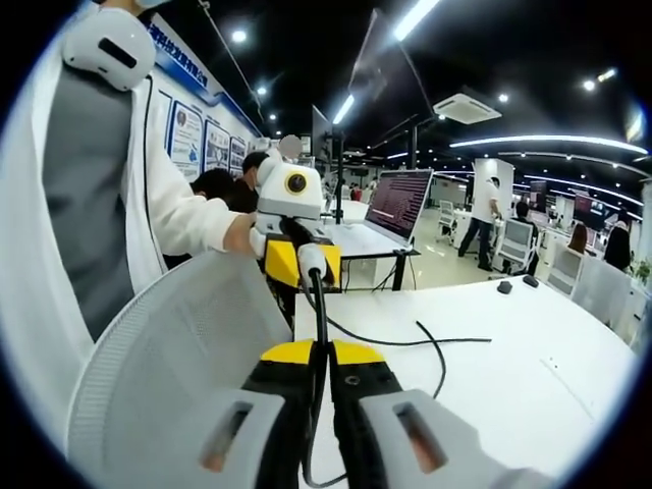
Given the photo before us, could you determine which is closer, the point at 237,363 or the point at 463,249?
the point at 237,363

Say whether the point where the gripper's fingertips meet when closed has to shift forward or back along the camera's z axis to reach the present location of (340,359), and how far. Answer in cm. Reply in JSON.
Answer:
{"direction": "back", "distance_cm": 3.1}

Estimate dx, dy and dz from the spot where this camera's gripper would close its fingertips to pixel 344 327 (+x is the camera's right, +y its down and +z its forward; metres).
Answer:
(0.038, 0.126, 0.346)

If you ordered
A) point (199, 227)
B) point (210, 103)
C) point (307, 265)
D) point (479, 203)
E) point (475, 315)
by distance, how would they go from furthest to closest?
point (479, 203)
point (210, 103)
point (475, 315)
point (199, 227)
point (307, 265)

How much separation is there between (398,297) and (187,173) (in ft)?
7.122

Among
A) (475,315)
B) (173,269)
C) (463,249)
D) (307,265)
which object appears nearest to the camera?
(307,265)

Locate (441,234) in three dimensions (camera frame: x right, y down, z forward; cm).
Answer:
(264.3, -26.7, 444.7)

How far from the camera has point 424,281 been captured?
8.280 feet

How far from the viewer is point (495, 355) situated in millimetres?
329

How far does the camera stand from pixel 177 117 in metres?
1.355

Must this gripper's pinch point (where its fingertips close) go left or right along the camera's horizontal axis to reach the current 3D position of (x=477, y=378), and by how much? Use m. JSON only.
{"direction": "right", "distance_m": 0.289}

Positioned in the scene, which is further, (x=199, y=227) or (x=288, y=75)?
(x=288, y=75)

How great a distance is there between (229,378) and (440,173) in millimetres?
6244

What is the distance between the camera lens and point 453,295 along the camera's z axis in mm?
610

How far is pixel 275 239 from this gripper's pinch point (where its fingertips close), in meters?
0.105

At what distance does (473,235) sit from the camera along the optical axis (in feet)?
10.632

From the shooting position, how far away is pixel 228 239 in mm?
290

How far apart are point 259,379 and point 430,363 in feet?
1.333

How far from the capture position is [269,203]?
0.227 metres

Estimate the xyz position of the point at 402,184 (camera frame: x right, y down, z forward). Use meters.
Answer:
(0.257, -0.208, 0.675)

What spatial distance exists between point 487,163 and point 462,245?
3083 mm

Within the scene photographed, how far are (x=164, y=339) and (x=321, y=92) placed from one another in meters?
3.825

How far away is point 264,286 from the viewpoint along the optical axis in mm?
402

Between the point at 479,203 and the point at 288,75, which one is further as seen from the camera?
the point at 479,203

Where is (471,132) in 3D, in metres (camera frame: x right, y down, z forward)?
(3.264, -2.566, 3.539)

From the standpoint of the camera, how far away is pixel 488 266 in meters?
2.800

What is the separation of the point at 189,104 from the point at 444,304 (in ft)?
8.370
